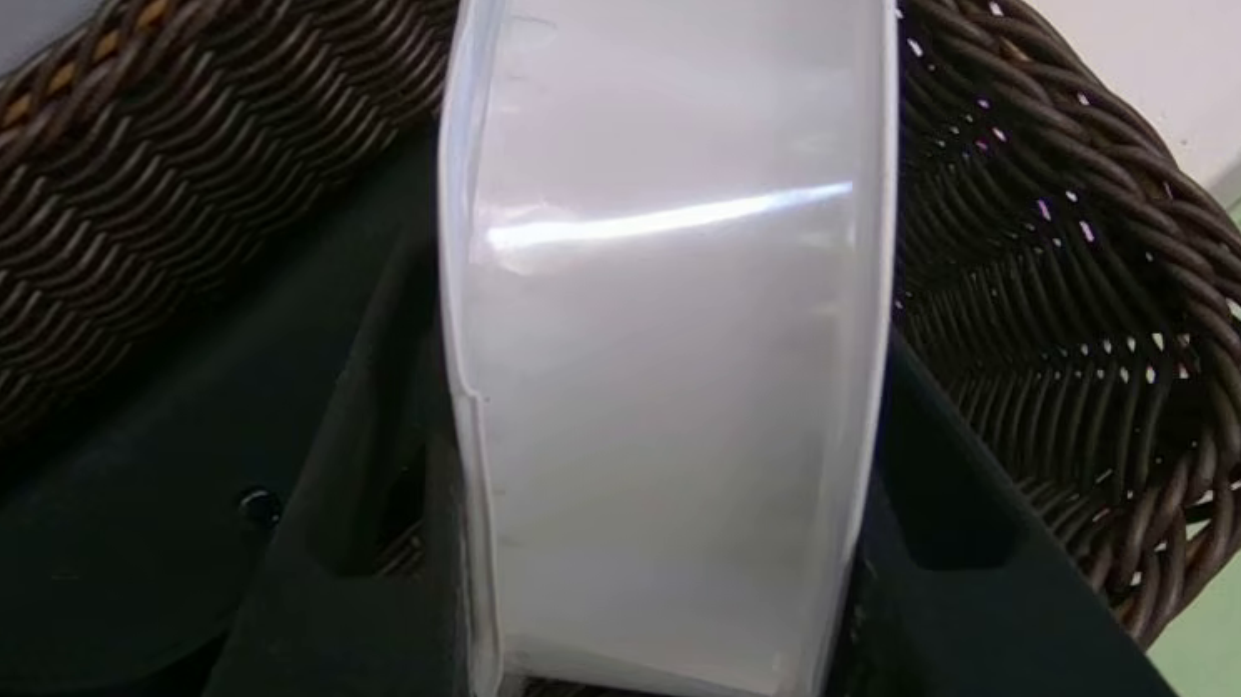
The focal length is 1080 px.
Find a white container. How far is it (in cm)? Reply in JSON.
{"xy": [669, 99], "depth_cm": 12.7}
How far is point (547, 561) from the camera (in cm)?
13.5
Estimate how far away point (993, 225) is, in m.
0.21
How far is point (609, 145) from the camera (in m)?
0.12
